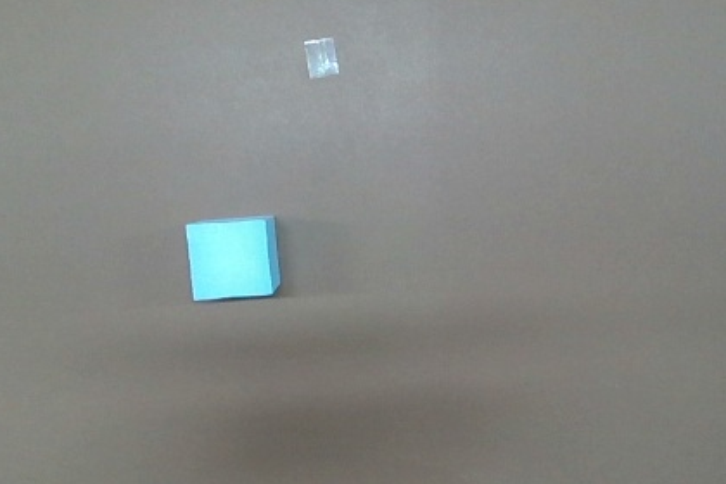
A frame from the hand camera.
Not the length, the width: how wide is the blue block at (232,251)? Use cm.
Roughly 7.1 cm
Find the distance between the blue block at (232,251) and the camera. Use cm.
Roughly 54.4 cm
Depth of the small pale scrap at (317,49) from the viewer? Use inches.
Roughly 22.1 in
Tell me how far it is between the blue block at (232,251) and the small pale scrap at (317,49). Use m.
Roughly 0.184 m
